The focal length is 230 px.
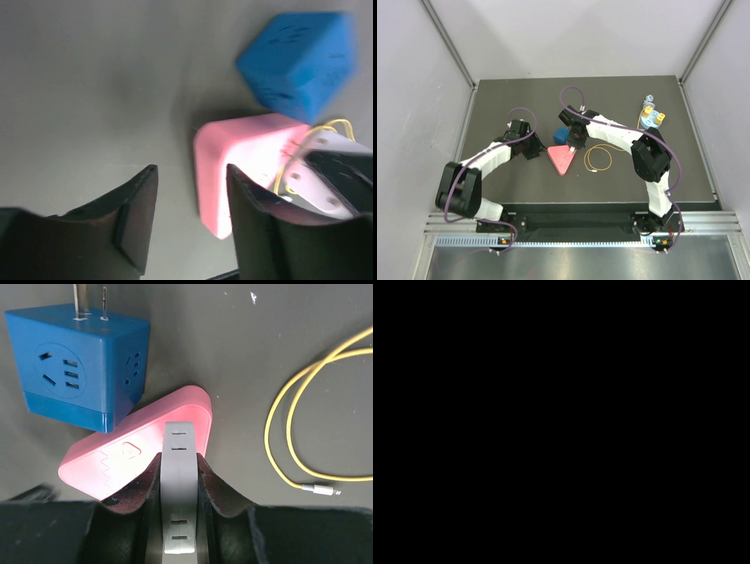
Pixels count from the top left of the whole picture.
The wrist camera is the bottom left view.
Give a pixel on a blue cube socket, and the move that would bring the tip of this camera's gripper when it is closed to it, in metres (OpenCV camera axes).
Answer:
(82, 366), offset (-0.051, -0.052, -0.030)

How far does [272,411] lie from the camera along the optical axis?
0.564 feet

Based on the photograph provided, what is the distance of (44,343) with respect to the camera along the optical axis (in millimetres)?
116

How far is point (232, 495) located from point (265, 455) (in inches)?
5.10

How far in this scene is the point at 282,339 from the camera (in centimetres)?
14.8

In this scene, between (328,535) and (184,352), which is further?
(184,352)

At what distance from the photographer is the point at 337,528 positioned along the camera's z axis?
0.108ft

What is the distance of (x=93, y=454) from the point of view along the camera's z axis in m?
0.172

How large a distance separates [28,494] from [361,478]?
29.1 cm

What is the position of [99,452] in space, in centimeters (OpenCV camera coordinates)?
(-6.5, 2.0, 17.1)

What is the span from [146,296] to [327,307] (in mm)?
112

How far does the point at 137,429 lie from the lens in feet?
0.524

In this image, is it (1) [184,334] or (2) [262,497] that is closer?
(1) [184,334]

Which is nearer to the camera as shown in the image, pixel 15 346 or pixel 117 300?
pixel 15 346

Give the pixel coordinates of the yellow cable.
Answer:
(289, 430)

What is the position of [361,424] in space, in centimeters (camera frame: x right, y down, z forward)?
(13.0, -0.1, 16.7)

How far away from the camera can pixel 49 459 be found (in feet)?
0.835

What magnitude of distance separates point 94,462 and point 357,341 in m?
0.199

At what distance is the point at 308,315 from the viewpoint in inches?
5.43

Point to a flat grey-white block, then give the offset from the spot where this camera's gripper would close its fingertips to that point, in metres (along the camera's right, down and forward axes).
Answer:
(179, 442), offset (0.000, -0.012, -0.032)
